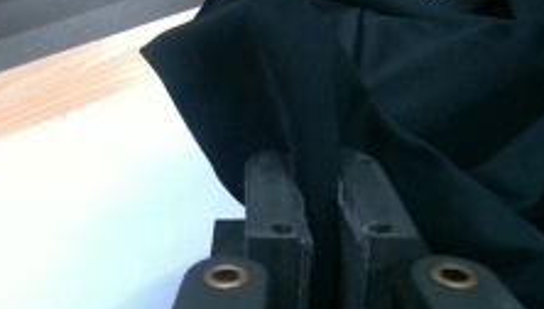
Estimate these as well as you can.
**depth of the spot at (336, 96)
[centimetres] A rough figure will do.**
About 11 cm.

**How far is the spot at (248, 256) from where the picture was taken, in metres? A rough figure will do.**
It's about 0.08 m away.

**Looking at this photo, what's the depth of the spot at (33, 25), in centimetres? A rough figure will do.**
It's roughly 148 cm from the lens.

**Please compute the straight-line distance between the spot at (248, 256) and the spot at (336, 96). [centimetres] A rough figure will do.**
Roughly 5 cm.

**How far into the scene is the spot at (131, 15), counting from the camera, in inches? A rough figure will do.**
The depth is 60 in.

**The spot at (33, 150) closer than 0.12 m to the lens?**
No

